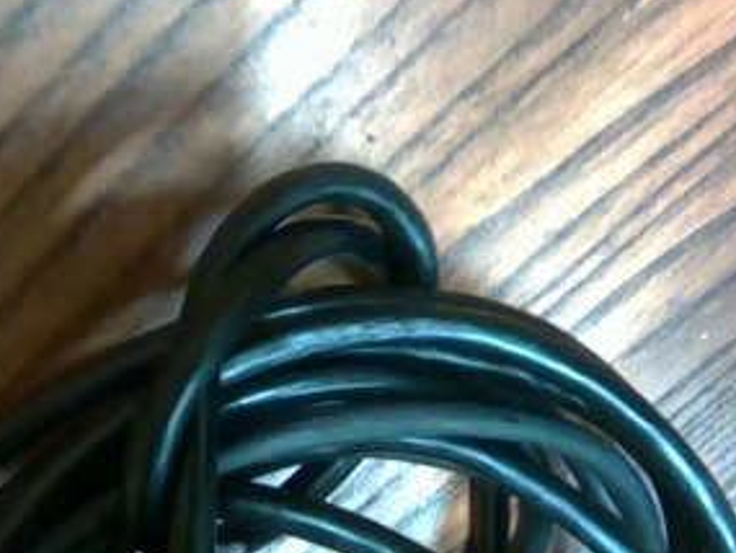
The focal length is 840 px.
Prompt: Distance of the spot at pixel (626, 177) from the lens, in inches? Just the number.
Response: 5.0

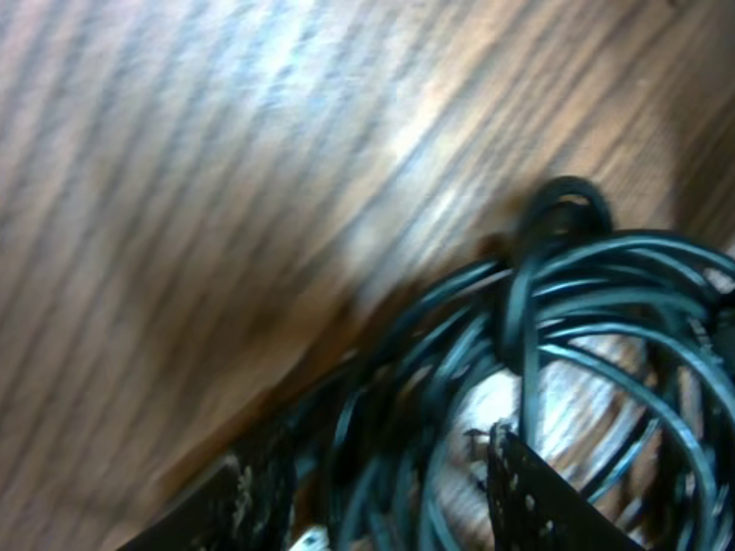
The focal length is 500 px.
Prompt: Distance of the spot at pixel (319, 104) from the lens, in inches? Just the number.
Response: 4.5

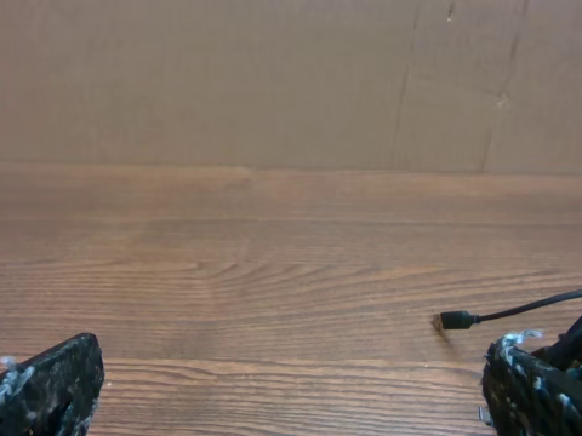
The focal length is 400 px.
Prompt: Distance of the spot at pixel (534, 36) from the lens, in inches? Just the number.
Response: 20.4

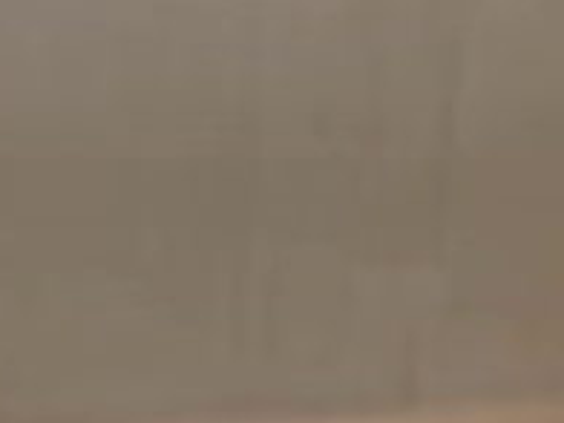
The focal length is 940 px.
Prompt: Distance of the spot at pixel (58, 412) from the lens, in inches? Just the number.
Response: 26.5

